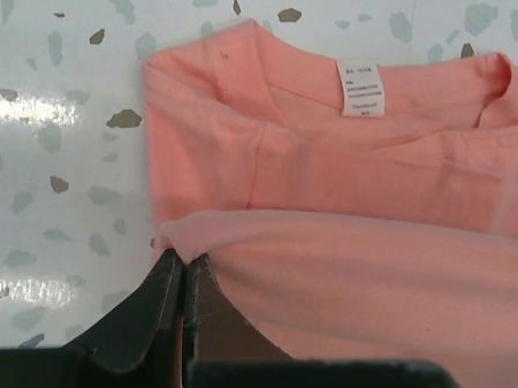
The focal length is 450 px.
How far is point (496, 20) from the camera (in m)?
0.28
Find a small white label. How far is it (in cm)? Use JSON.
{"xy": [363, 90], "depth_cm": 26.9}
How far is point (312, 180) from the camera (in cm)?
25.9
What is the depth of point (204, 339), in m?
0.08
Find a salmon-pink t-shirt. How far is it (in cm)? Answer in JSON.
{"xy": [251, 134], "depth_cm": 22.5}
